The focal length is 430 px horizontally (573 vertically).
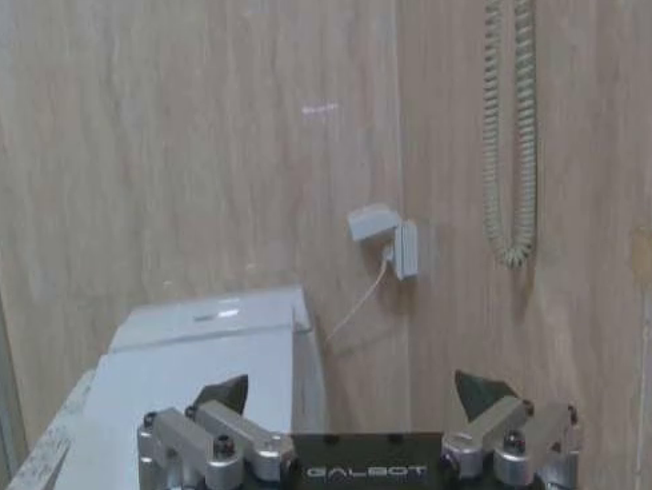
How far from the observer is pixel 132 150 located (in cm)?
98.0

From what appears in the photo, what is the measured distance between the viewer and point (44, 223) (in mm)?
993

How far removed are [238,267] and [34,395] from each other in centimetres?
55.0

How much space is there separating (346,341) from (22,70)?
33.73 inches

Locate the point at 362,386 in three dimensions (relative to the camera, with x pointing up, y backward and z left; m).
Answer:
(-0.269, -1.090, -0.092)

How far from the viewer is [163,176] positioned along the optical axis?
992mm

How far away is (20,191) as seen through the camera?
0.98 m

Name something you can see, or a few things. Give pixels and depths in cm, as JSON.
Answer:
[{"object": "lid", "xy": [174, 389], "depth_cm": 75.5}]

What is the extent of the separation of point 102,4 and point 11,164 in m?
0.34

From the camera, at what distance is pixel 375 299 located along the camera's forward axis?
1056 mm

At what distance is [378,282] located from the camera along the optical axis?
104.9 centimetres

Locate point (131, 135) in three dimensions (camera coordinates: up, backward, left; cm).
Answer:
(18.4, -97.6, 43.6)

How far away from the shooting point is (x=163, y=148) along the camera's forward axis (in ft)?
3.23

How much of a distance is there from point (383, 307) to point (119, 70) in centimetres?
72.8

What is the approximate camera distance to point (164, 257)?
3.318 feet
